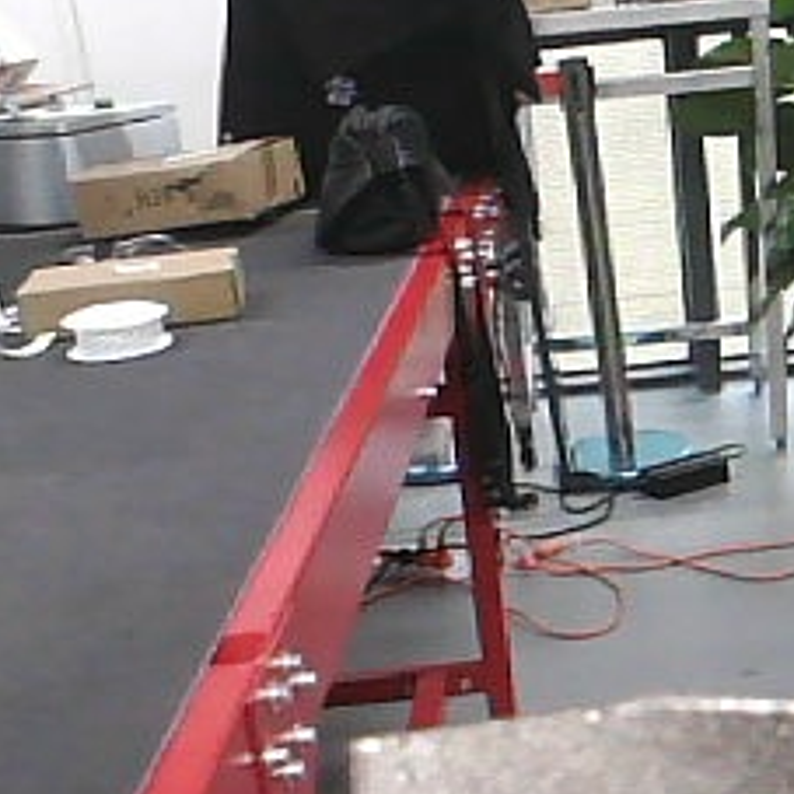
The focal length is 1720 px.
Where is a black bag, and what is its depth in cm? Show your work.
Position in the image: (379, 190)
Endpoints: (384, 106), (384, 253)
Size in the image = 253 - 106 = 147 px
Physical size ≈ 17.6 cm
Distance = focal length * physical size / size in the image = 1720 * 17.6 / 147 = 205.9 cm
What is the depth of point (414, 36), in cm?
245.4
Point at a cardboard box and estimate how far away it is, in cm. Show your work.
Position in the image: (225, 183)
Endpoints: (79, 207), (300, 171)
Size in the image = sqrt((300 - 79)^2 + (207 - 171)^2) = 224 px
Physical size ≈ 30.2 cm
Distance = focal length * physical size / size in the image = 1720 * 30.2 / 224 = 231.9 cm
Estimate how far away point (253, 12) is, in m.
2.444
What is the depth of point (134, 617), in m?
1.055
